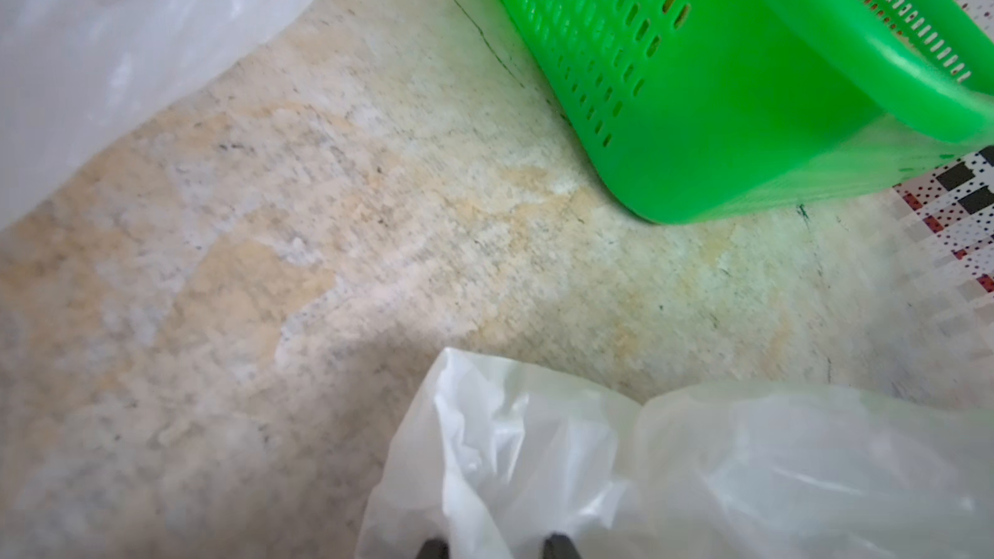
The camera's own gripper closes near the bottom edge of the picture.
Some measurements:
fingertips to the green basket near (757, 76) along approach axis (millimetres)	79
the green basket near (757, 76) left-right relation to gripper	right
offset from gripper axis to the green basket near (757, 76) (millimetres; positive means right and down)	78, -92
